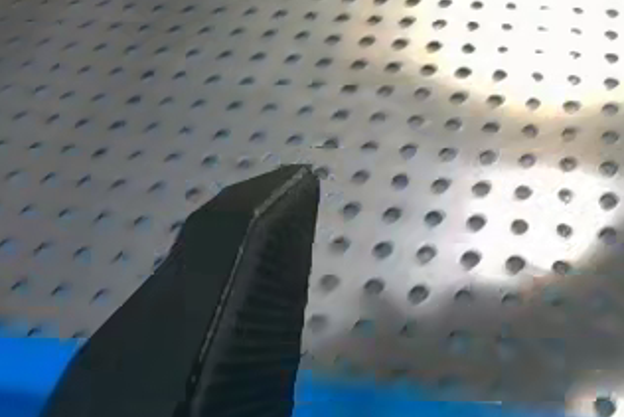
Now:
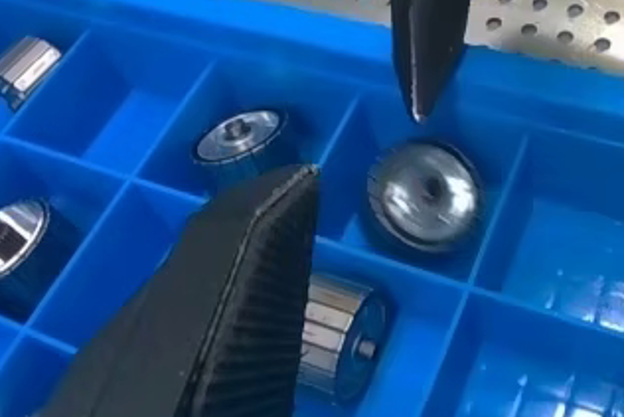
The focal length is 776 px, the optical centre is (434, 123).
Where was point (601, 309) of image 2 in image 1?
out of view
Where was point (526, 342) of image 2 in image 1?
out of view
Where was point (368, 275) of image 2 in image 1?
out of view
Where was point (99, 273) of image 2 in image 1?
out of view
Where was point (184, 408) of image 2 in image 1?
on the gripper
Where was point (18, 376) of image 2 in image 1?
out of view
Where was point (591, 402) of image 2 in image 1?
out of view
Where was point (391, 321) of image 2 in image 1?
out of view
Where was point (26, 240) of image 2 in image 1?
out of view
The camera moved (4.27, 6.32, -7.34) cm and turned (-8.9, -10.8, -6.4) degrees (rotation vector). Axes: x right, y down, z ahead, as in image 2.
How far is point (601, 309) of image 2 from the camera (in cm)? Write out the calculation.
Same point in image 1: out of view, so can't triangulate
Depth by eye ~ 22.7 cm
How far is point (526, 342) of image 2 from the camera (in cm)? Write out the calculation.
Same point in image 1: out of view, so can't triangulate
Depth by eye ~ 21.5 cm
